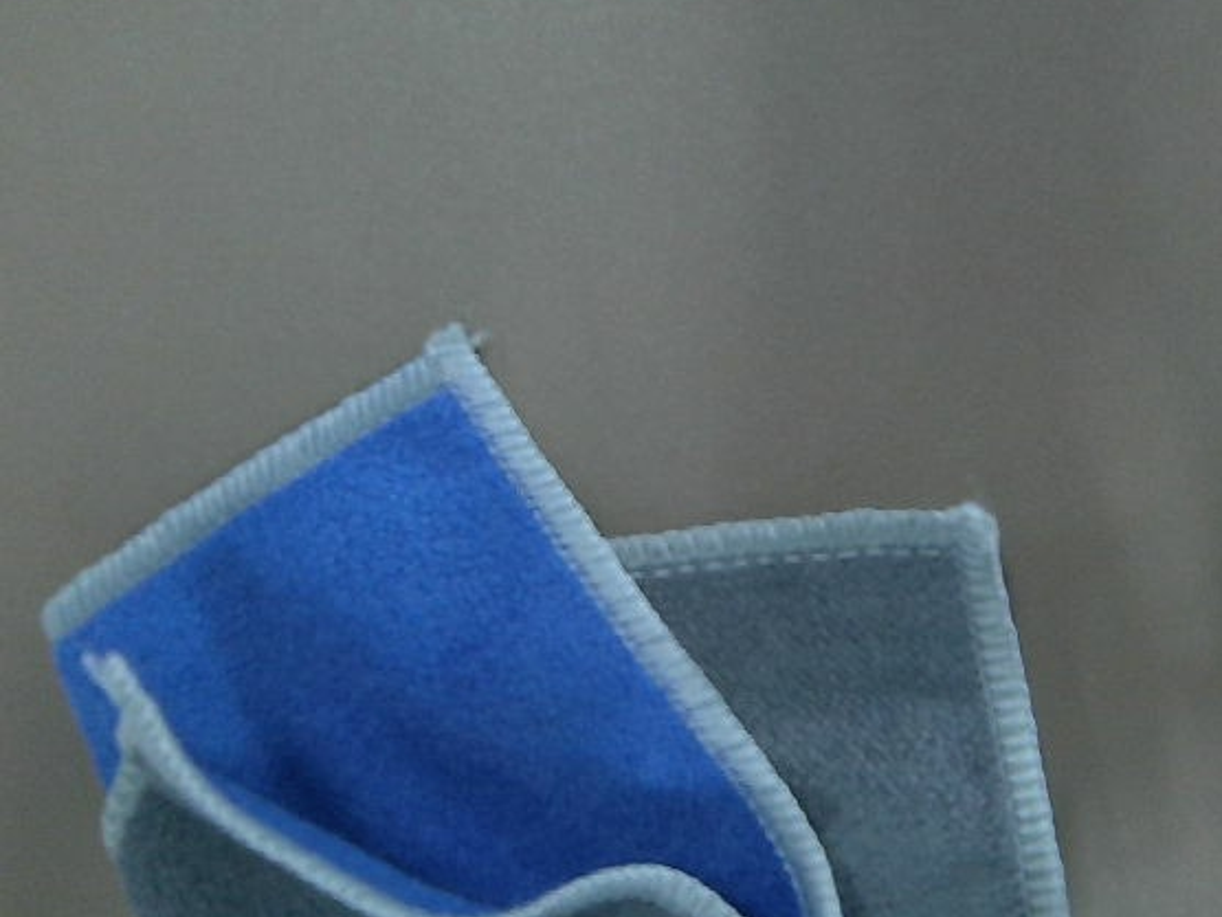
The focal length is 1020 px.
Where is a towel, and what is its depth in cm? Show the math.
Pixel: (431, 768)
Edge pixels: (62, 675), (1023, 675)
Span in the image = 1023 - 62 = 961 px
Actual span ~ 15.1 cm
Distance = focal length * actual span / span in the image = 1020 * 15.1 / 961 = 16.0 cm
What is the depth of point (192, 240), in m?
0.17
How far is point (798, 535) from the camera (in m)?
0.16
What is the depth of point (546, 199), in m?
0.16
